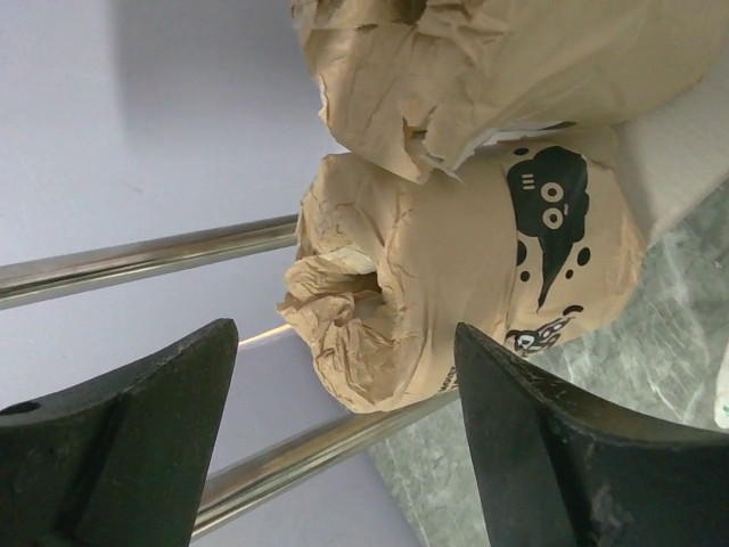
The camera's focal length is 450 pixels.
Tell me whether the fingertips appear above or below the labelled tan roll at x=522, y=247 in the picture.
below

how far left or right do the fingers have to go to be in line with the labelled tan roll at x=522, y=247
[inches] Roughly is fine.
2 inches right

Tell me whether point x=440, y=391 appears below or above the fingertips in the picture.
below

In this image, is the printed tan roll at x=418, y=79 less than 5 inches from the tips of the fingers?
yes

